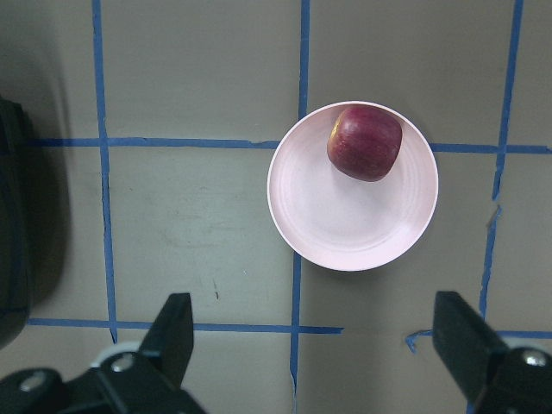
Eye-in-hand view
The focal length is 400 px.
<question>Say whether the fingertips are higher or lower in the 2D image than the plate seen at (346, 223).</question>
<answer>lower</answer>
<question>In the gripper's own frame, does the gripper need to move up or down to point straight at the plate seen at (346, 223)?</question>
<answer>down</answer>
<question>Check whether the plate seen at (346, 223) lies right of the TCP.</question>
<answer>yes</answer>
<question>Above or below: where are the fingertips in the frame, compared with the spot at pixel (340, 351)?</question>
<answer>above</answer>
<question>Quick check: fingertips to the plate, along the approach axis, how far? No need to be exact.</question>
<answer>13 inches</answer>
